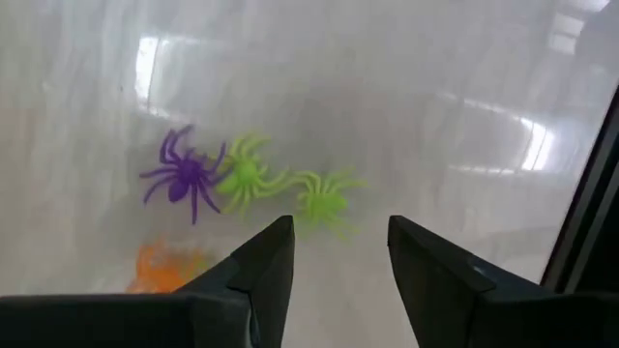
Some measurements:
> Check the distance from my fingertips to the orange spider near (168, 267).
6.1 cm in a straight line.
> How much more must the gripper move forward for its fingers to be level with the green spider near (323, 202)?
About 1.1 cm, forward only.
